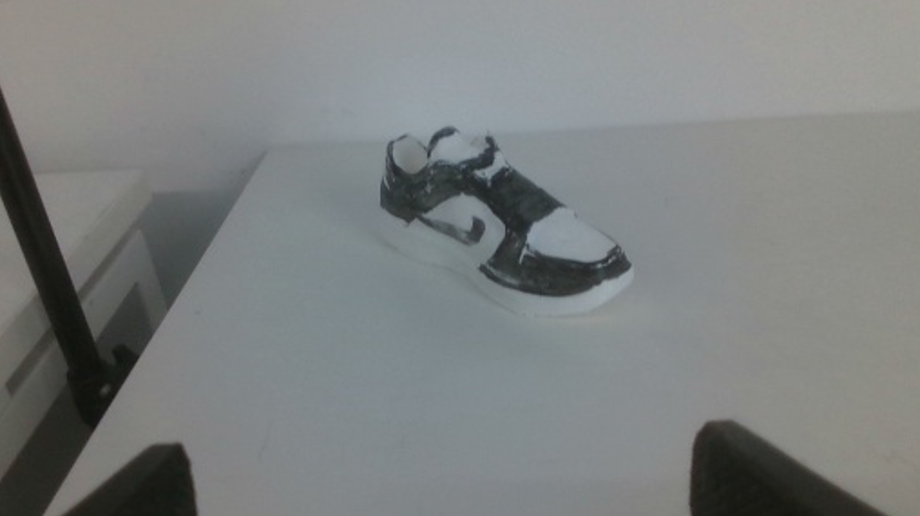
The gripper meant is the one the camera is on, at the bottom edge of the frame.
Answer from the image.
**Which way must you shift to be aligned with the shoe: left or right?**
right

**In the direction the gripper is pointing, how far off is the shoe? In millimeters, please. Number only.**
305

